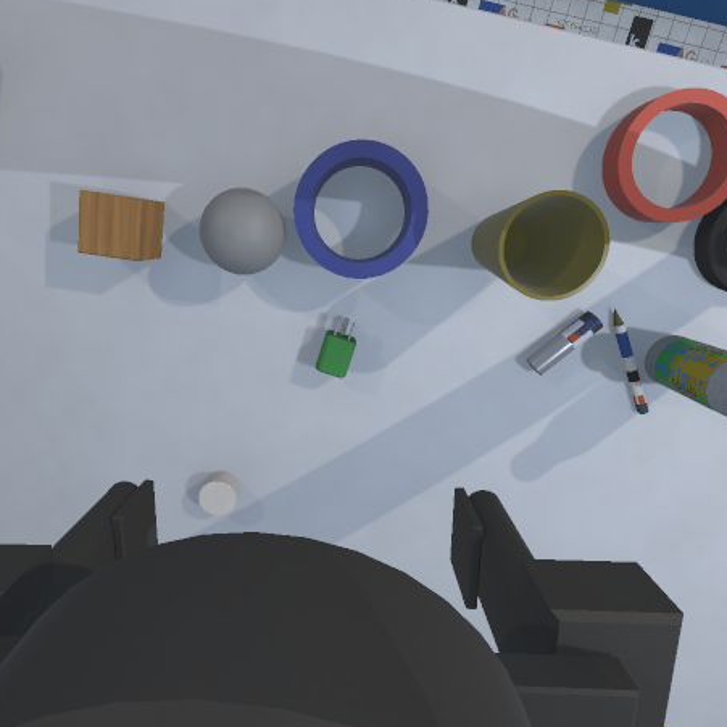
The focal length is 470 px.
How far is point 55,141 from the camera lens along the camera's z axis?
14.38 inches

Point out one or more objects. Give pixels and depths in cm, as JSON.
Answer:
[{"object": "ball", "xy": [242, 231], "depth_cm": 32.8}, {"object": "cylinder", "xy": [220, 494], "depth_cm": 43.6}, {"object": "battery", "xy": [564, 342], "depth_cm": 41.0}, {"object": "plug", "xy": [336, 350], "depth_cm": 39.6}, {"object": "bottle", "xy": [719, 379], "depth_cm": 35.3}, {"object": "cup", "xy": [545, 244], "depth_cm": 36.8}]

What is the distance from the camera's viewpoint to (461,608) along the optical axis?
503mm

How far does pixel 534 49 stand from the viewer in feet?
1.185

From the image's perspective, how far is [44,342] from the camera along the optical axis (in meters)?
0.412

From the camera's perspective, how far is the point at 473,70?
1.193ft

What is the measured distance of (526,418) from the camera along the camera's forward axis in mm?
447

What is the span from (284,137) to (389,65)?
9.9 centimetres

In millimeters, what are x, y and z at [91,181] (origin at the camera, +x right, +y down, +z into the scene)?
(-231, -155, 375)

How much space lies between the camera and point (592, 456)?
1.508ft

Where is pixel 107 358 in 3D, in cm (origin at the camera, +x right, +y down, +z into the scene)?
(-23.6, -0.5, 41.8)

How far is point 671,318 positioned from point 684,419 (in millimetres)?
97

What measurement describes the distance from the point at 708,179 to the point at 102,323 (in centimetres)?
52.4

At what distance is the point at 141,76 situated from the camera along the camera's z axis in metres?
0.355
